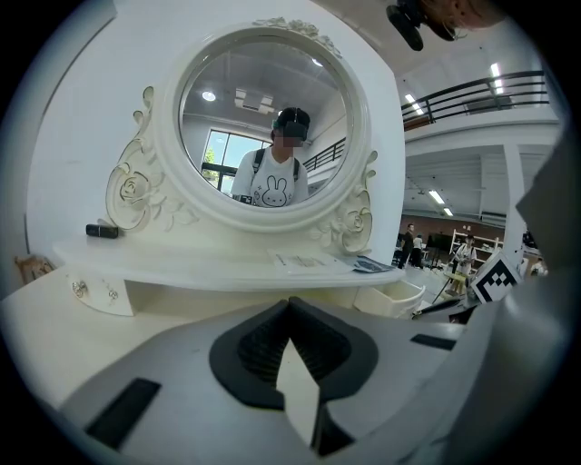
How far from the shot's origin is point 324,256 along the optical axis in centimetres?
30.5

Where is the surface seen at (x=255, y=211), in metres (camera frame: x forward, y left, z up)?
(0.250, 0.063, 0.035)

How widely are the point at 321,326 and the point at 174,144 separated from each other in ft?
1.08

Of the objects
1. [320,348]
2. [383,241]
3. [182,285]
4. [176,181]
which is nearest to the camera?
[320,348]

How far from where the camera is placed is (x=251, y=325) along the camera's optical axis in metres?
0.07

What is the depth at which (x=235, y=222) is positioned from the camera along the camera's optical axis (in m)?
0.24

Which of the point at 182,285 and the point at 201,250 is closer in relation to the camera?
the point at 182,285

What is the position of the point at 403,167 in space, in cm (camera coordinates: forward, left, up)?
(49.5, -53.2, 29.1)

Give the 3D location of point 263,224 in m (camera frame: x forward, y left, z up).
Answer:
(0.256, 0.048, 0.010)

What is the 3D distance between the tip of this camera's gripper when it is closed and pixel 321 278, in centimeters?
10.1

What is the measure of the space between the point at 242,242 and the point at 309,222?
142mm

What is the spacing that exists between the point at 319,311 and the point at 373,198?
450mm

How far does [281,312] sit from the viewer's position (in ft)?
0.29

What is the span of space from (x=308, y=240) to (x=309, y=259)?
51 millimetres

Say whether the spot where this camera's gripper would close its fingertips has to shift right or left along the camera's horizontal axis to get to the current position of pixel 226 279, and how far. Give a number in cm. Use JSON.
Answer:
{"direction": "left", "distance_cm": 8.4}

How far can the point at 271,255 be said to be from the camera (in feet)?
0.86

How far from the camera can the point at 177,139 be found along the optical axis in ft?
0.60

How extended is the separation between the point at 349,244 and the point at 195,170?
15.66 inches

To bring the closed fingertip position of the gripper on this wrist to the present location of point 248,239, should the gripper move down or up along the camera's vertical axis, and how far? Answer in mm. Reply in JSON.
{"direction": "up", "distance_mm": 35}

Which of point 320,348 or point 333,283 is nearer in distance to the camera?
point 320,348

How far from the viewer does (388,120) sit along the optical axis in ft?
1.35

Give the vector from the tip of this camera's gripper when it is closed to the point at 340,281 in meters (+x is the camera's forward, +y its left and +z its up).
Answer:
(0.095, -0.075, -0.029)

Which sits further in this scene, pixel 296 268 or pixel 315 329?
pixel 296 268

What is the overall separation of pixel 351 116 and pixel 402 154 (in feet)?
1.26

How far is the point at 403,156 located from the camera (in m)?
0.49

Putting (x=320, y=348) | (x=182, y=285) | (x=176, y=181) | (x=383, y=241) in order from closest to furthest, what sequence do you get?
(x=320, y=348), (x=182, y=285), (x=176, y=181), (x=383, y=241)

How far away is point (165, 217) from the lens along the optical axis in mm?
203
